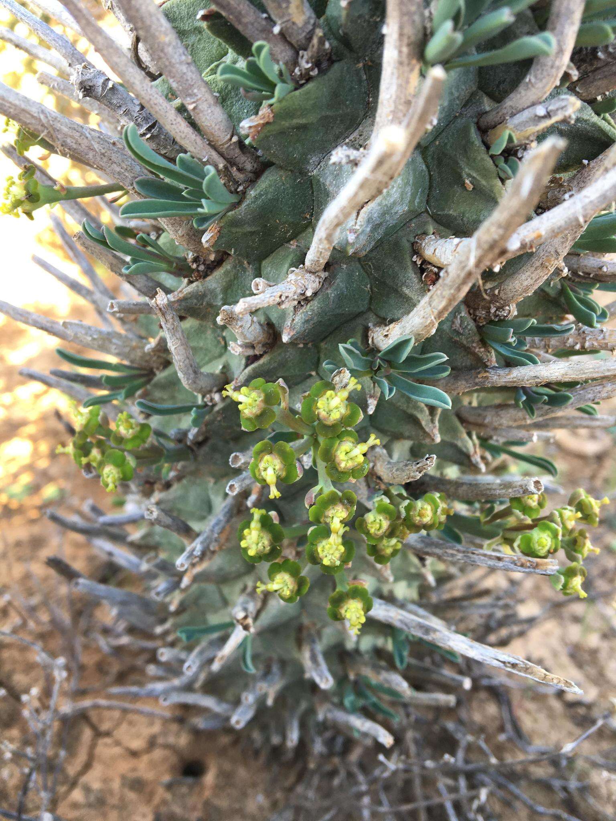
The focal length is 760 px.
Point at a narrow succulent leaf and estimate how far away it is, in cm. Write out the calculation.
Location: (510, 52)
Edges: (444, 66), (555, 41)
Span in pixels = sqrt((555 - 444)^2 + (66 - 41)^2) = 114 px
Real span: about 2.1 cm
Depth = focal length * real span / span in pixels = 760 * 2.1 / 114 = 14.0 cm
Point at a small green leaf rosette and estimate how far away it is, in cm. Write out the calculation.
Location: (259, 76)
Edges: (219, 65), (294, 87)
Span in pixels = sqrt((294 - 219)^2 + (87 - 65)^2) = 78 px
Real span: about 1.5 cm
Depth = focal length * real span / span in pixels = 760 * 1.5 / 78 = 14.6 cm
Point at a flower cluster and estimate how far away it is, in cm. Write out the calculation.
Location: (106, 444)
Edges: (73, 423), (136, 463)
Span in pixels = sqrt((136 - 73)^2 + (463 - 423)^2) = 75 px
Real span: about 2.0 cm
Depth = focal length * real span / span in pixels = 760 * 2.0 / 75 = 20.3 cm
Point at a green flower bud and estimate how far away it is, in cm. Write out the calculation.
Location: (331, 407)
Edges: (301, 417), (361, 389)
Span in pixels = sqrt((361 - 301)^2 + (417 - 389)^2) = 66 px
Real span: about 1.4 cm
Depth = focal length * real span / span in pixels = 760 * 1.4 / 66 = 16.1 cm
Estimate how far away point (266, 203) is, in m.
0.170
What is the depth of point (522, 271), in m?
0.169
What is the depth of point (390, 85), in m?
0.136
